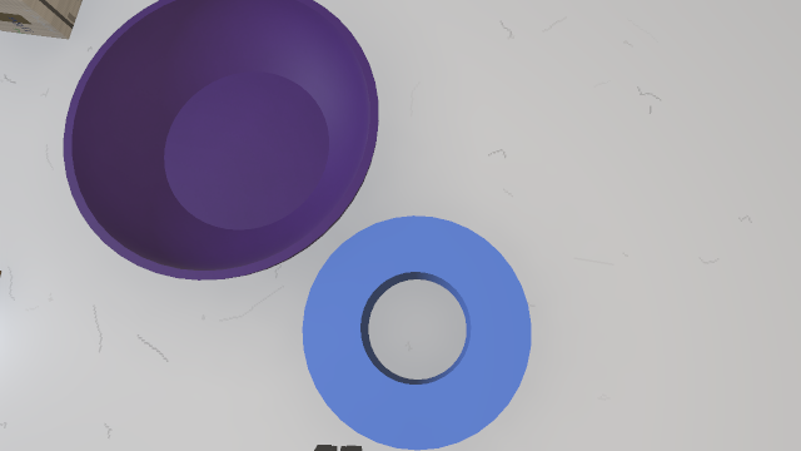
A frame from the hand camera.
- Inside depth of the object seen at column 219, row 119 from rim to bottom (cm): 2 centimeters
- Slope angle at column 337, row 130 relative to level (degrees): 40 degrees
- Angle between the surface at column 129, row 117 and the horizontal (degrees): 47 degrees
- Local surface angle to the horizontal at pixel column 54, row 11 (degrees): 90 degrees
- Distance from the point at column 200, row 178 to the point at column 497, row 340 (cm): 12 centimeters
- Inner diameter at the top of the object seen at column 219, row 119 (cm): 9 centimeters
